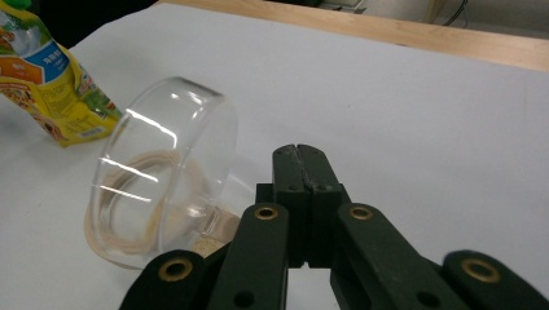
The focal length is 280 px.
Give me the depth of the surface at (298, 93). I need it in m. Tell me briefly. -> It's about 0.349 m away.
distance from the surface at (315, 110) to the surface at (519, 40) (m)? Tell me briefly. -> Best guess: 0.280 m.
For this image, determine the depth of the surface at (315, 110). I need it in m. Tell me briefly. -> The depth is 0.328 m.
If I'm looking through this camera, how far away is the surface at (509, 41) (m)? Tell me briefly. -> The depth is 0.356 m.
